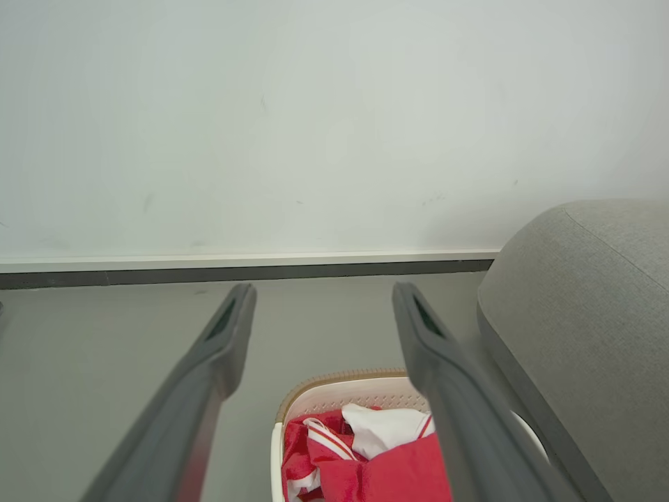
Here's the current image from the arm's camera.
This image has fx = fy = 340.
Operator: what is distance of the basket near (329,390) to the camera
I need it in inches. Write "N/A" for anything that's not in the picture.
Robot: 17.4 inches
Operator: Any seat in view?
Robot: yes
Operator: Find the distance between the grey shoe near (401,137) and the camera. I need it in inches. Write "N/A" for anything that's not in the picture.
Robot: N/A
